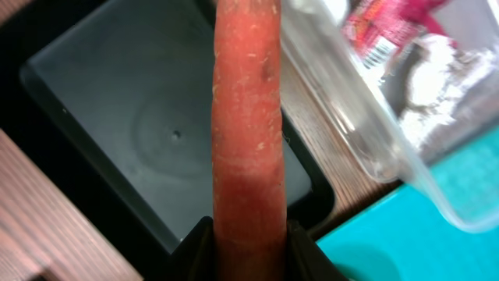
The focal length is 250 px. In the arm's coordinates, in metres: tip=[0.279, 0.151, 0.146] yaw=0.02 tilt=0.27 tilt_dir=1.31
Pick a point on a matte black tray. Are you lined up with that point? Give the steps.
Matte black tray: at (122, 92)
Spot straight below the gripper: (247, 230)
Offset right in the image ~ -0.103 m
Offset up in the image ~ 0.050 m
Image right, in the arm's axes = (cos(yaw), sin(yaw)) = (cos(0.02), sin(0.02)) = (1.000, 0.020)
Image up, in the arm's axes = (-sin(yaw), cos(yaw)) = (-0.020, 1.000)
Move = offset right * image right + offset up * image up = -0.103 * (1.000, 0.020) + 0.050 * (-0.020, 1.000) = (-0.104, 0.048) m
Target = tip + move = (0.279, 0.151) + (-0.104, 0.048) = (0.175, 0.199) m
Length of the move = sqrt((-0.104)**2 + 0.048**2) = 0.115 m
Lined up (within 0.02 m)? 0.115 >= 0.02, so no
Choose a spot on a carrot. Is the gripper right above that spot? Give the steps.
Carrot: at (246, 118)
Spot straight below the gripper: (247, 230)
Offset right in the image ~ -0.001 m
Offset up in the image ~ 0.044 m
Image right, in the arm's axes = (cos(yaw), sin(yaw)) = (cos(0.02), sin(0.02)) = (1.000, 0.020)
Image up, in the arm's axes = (-sin(yaw), cos(yaw)) = (-0.020, 1.000)
Move = offset right * image right + offset up * image up = -0.001 * (1.000, 0.020) + 0.044 * (-0.020, 1.000) = (-0.002, 0.044) m
Target = tip + move = (0.279, 0.151) + (-0.002, 0.044) = (0.277, 0.195) m
Length of the move = sqrt((-0.002)**2 + 0.044**2) = 0.044 m
Lined up (within 0.02 m)? 0.044 >= 0.02, so no
